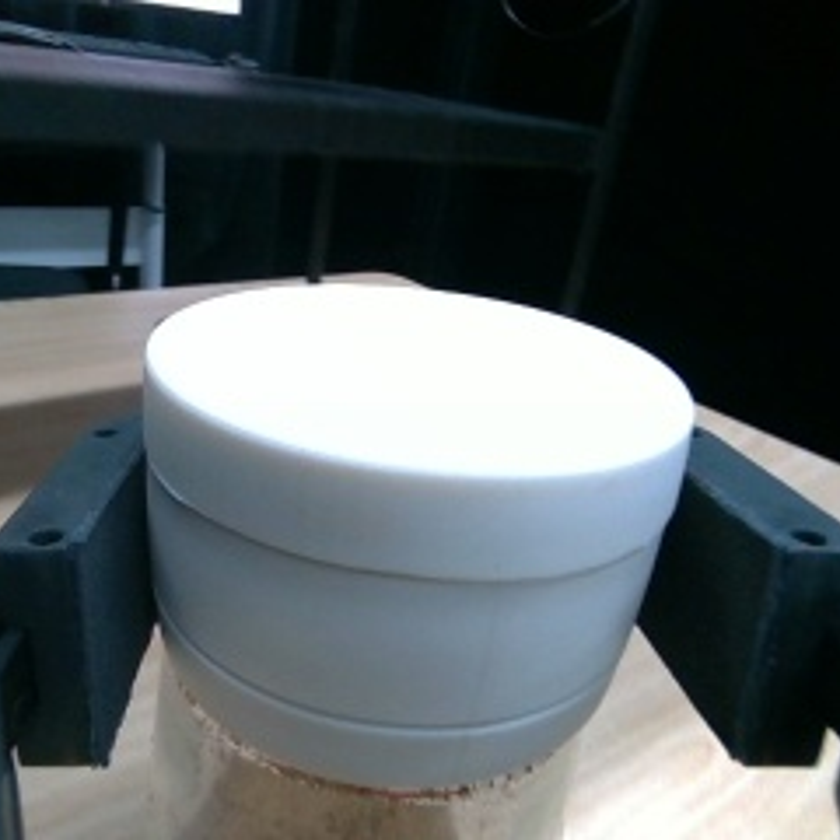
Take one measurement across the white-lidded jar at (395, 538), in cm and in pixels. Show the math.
Real size ≈ 5.0 cm
Edges: (152, 528), (652, 550)
Apparent size = √((652 − 152)² + (550 − 528)²) = 500 px
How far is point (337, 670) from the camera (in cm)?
6.8
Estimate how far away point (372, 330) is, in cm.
9.1
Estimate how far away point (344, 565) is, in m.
0.064
